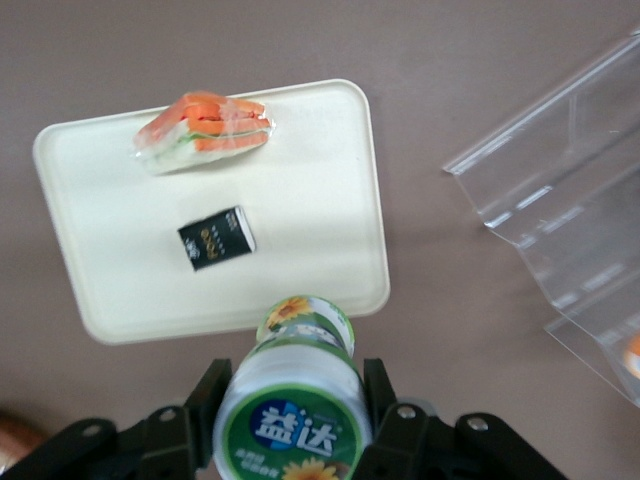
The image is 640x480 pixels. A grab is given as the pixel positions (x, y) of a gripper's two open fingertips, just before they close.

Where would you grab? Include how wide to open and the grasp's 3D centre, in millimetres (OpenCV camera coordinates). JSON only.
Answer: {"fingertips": [[208, 205], [232, 265]], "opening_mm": 75, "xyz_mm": [-121, -5, 447]}

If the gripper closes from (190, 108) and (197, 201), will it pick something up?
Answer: No

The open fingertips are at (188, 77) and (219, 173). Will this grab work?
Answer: Yes

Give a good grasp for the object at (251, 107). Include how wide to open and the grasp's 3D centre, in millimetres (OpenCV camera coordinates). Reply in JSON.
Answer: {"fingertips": [[174, 85], [182, 175]], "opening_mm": 80, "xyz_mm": [-134, -100, 352]}

